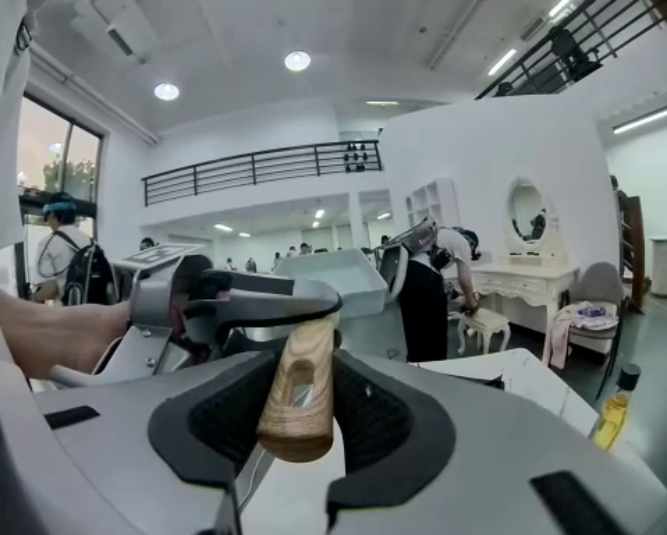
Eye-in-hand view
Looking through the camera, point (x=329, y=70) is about 390.9 centimeters away.
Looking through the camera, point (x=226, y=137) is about 420.6 centimeters away.
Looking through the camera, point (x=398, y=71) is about 428.5 centimeters away.
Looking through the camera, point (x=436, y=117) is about 256.1 centimeters away.
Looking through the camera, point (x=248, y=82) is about 362.0 centimeters away.
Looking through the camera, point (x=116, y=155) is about 289.4 centimeters away.
